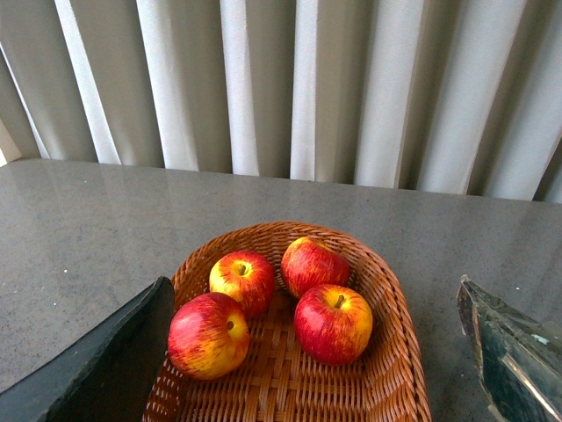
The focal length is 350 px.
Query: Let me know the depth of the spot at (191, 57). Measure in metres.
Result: around 0.617 metres
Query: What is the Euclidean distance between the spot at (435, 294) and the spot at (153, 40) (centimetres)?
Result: around 59.4 centimetres
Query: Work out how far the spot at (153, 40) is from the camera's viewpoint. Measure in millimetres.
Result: around 592 millimetres
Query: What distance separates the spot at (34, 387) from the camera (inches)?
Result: around 2.4 inches
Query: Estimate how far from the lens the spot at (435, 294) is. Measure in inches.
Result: around 17.5 inches
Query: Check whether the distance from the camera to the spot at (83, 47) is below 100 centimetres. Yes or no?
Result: yes
